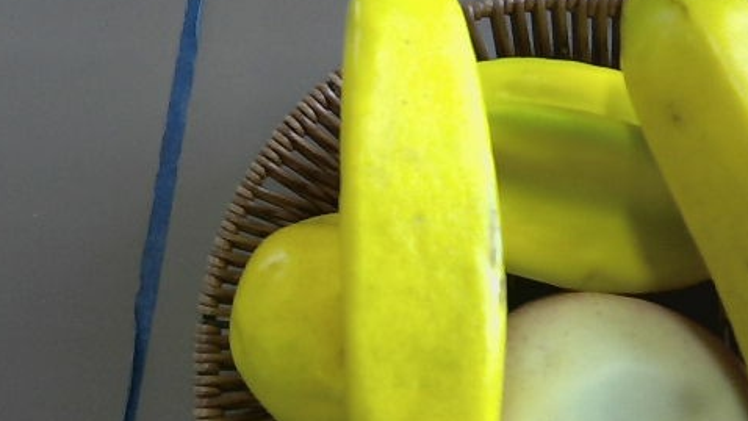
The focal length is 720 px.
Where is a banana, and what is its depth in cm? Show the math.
Location: (424, 280)
Edge pixels: (341, 237), (500, 235)
Size in the image = sqrt((500 - 341)**2 + (237 - 235)**2) = 159 px
Real size ~ 3.6 cm
Depth = focal length * real size / size in the image = 720 * 3.6 / 159 = 16.3 cm
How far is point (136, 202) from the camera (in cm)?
31.5
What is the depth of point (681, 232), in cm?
18.9
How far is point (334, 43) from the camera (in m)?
0.304
